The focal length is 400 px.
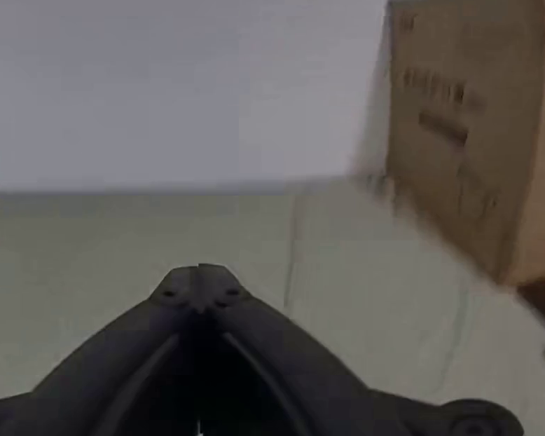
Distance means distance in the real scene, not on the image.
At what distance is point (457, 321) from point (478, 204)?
0.792ft

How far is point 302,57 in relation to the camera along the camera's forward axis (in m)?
1.003

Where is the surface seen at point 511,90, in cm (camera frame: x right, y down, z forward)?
(40.6, -17.9, 57.2)

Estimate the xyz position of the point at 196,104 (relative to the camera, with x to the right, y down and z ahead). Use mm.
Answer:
(-202, -303, 1020)

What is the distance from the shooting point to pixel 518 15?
0.503 meters

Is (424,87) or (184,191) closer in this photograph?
(424,87)

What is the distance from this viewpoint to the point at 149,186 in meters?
1.107

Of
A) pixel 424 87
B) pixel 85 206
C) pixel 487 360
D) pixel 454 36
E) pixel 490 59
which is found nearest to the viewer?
pixel 487 360

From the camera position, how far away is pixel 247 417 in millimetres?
84

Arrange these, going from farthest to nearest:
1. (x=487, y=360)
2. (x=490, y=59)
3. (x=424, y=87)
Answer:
(x=424, y=87)
(x=490, y=59)
(x=487, y=360)

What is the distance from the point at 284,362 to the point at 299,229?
814 mm

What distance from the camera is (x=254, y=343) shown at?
0.279 ft

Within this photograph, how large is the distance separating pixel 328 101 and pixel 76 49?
717 millimetres

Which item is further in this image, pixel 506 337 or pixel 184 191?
pixel 184 191

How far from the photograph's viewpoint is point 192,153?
42.54 inches

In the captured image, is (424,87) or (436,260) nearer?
(436,260)

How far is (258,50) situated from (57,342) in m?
0.828

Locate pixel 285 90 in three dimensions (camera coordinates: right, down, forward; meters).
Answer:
(0.040, -0.339, 1.038)

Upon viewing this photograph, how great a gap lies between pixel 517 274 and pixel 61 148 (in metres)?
1.149

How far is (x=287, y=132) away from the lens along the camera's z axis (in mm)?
1093

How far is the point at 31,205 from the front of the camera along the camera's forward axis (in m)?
0.976

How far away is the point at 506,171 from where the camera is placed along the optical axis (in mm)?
623

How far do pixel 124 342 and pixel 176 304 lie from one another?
0.018 metres
